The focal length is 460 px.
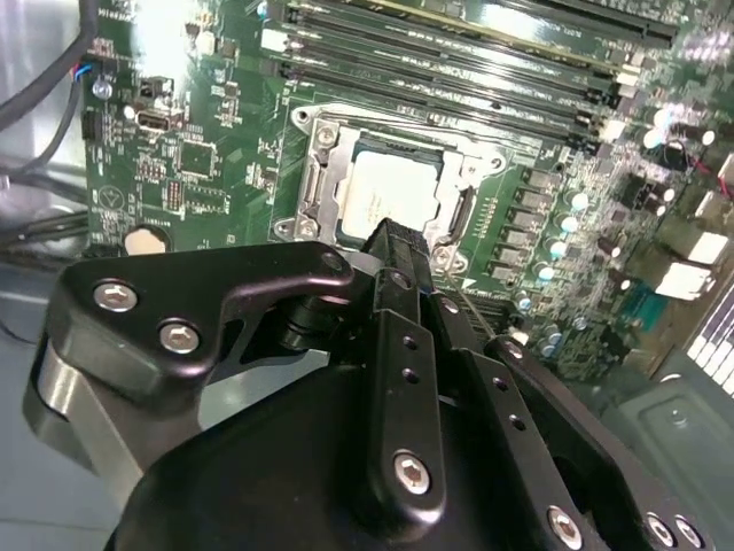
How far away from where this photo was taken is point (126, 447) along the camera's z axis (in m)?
0.064

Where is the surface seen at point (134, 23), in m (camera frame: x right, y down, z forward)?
(-0.098, -0.105, 0.190)

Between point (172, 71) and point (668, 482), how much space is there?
0.283 meters

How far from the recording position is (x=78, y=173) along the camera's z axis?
233 millimetres

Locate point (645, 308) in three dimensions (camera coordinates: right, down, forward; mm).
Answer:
(157, 20, 253)

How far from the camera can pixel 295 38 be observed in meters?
0.189

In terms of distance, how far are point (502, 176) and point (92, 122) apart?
0.638ft

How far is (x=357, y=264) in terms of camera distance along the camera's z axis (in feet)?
0.440

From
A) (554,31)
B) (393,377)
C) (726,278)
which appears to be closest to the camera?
(393,377)

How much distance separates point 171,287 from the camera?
0.080 m

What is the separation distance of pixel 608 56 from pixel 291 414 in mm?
211

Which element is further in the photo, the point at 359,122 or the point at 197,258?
the point at 359,122

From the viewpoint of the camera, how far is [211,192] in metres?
0.225

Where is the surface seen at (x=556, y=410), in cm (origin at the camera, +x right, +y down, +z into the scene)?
(4.5, 3.2, 10.5)

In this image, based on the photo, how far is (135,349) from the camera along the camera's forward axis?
6.6 centimetres

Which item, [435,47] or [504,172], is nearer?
[435,47]

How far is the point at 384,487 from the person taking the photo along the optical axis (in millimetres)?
61

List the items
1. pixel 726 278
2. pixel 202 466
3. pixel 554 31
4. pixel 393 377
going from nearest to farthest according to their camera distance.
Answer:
1. pixel 202 466
2. pixel 393 377
3. pixel 554 31
4. pixel 726 278

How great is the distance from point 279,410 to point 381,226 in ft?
0.349

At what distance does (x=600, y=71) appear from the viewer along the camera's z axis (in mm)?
200

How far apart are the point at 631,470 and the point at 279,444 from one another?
0.075 meters

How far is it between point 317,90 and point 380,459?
17.9 centimetres

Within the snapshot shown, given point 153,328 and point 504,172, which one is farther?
point 504,172
